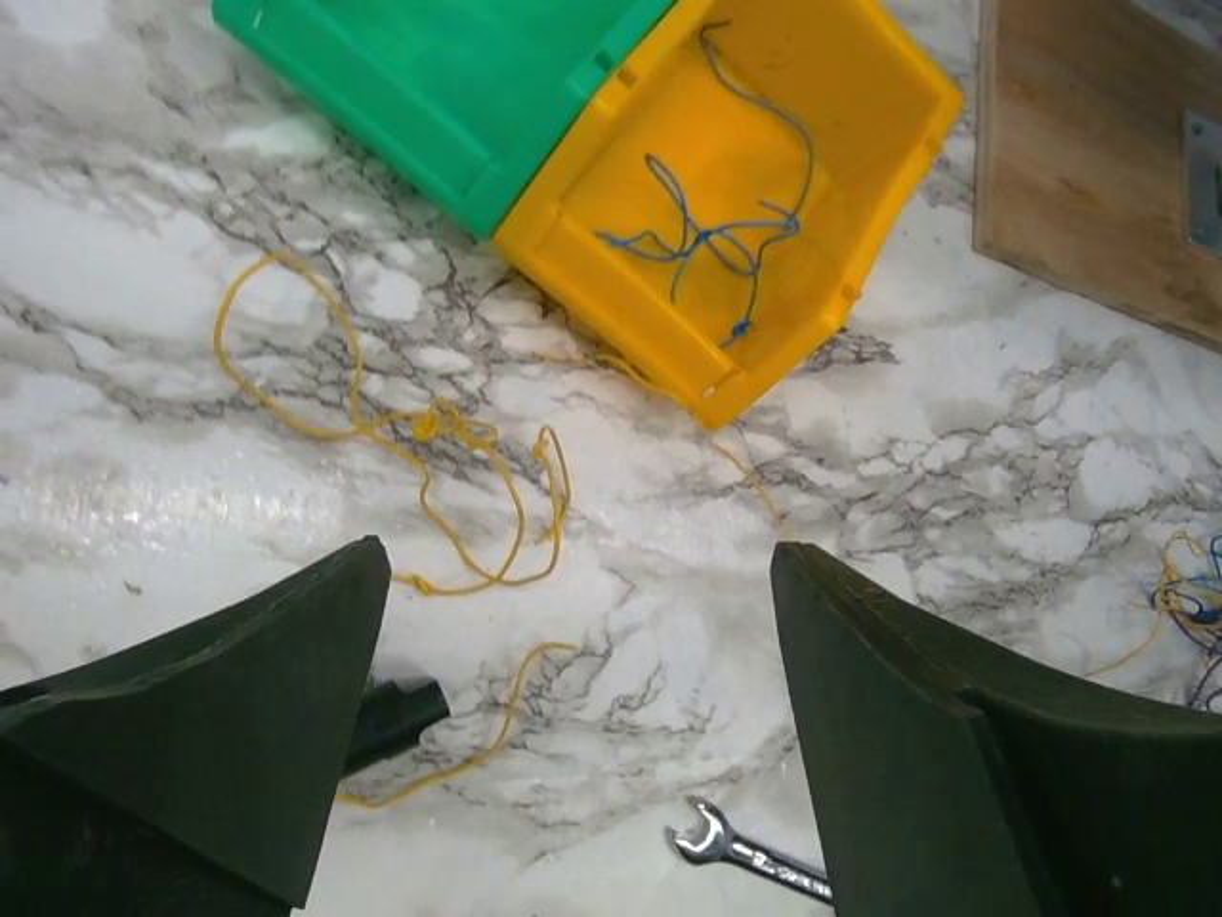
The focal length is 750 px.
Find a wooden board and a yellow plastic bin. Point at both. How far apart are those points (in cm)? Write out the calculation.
Wooden board: pixel (1089, 85), depth ≈ 47.2 cm
Yellow plastic bin: pixel (673, 138), depth ≈ 35.2 cm
Difference across the image ≈ 28.9 cm
Depth difference = 47.2 − 35.2 = 12.0 cm
Total distance = √(difference across the image² + depth difference²) = √(28.9² + 12.0²) = 31.3 cm
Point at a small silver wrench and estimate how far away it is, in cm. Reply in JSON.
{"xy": [711, 841], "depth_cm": 31.2}
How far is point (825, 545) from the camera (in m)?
0.36
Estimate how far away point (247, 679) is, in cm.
9.1
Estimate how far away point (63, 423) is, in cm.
24.8
